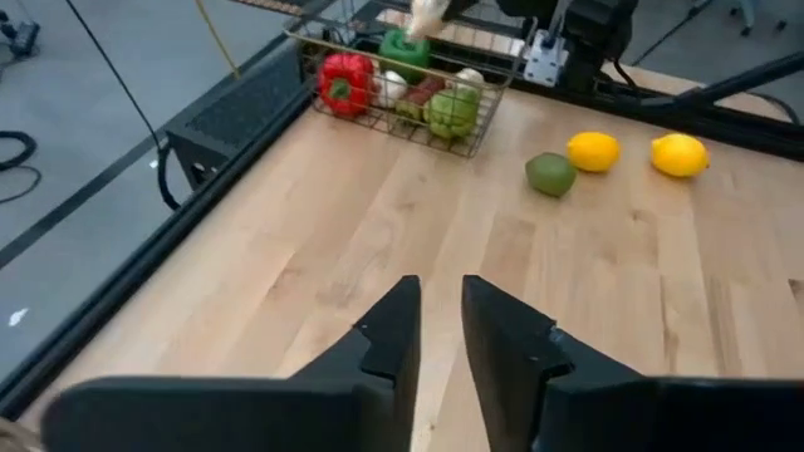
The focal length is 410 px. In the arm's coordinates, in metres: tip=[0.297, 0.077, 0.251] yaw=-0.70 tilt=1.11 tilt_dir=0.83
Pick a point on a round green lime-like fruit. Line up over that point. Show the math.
Round green lime-like fruit: at (548, 168)
Where the gripper would land: below the image
Gap right in the image ~ 0.177 m
Gap up in the image ~ 0.332 m
Image right, in the arm's axes = (cos(yaw), sin(yaw)) = (cos(-0.70), sin(-0.70)) = (0.765, -0.644)
Image up, in the arm's axes = (-sin(yaw), cos(yaw)) = (0.644, 0.765)
Move = gap right * image right + gap up * image up = 0.177 * (0.765, -0.644) + 0.332 * (0.644, 0.765) = (0.349, 0.140) m
Target = tip + move = (0.297, 0.077) + (0.349, 0.140) = (0.646, 0.217) m
Length of the move = sqrt(0.349**2 + 0.140**2) = 0.376 m
Already lined up (within 0.02 m)? 0.376 >= 0.02, so no
